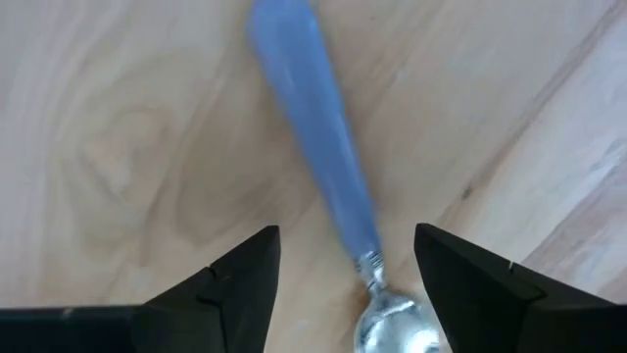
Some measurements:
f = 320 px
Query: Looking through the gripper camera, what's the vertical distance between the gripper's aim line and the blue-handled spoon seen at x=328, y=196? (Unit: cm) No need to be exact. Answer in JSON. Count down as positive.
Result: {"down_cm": -1}
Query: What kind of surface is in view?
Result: A light wood-grain surface
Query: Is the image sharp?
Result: No, the image is rather blurry.
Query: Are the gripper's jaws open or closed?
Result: Open
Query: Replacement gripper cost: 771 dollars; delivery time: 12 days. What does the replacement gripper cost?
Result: The replacement gripper costs 771 dollars.
